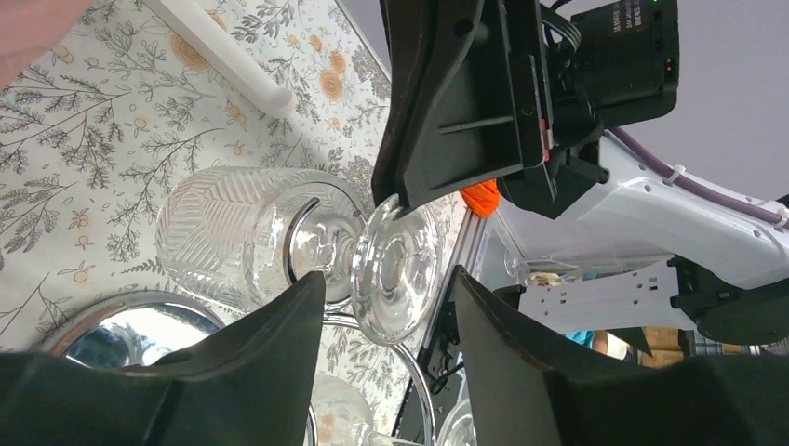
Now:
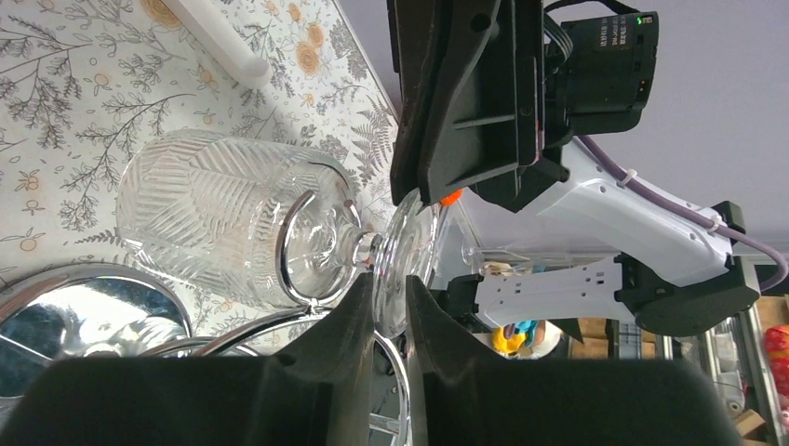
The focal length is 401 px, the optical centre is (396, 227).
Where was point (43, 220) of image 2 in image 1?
[93, 254]
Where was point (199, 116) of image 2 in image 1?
[230, 148]
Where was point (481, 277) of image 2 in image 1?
[523, 288]
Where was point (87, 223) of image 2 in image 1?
[132, 254]
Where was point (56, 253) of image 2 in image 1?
[104, 283]
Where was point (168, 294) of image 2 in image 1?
[213, 318]
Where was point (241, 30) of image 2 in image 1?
[266, 65]
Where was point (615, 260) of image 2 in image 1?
[668, 264]
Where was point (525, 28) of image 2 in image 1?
[519, 27]
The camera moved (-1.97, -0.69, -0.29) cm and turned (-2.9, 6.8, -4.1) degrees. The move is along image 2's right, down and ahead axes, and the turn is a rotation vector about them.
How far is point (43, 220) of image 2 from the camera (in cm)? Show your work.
In image 1: (93, 254)
Lens distortion: small
With the camera's turn undone = (93, 254) rotated by (2.9, -6.8, 4.1) degrees = (10, 210)
Shift in x = 10 − 43 = -33 px
Pixels from centre = 10 − 396 = -386 px
Depth = (focal length × move right − pixels from centre × move ahead) / shift = (401 × (-1.97) − (-386) × (-0.29)) / (-33) = (-789.97 − 111.94) / (-33) = -901.91 / (-33) = 27.3 cm
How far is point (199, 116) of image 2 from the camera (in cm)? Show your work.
In image 1: (230, 148)
Lens distortion: small
With the camera's turn undone = (230, 148) rotated by (2.9, -6.8, 4.1) degrees = (176, 107)
Shift in x = 176 − 199 = -23 px
Pixels from centre = 176 − 396 = -220 px
Depth = (focal length × move right − pixels from centre × move ahead) / shift = (401 × (-1.97) − (-220) × (-0.29)) / (-23) = (-789.97 − 63.8) / (-23) = -853.77 / (-23) = 37.1 cm
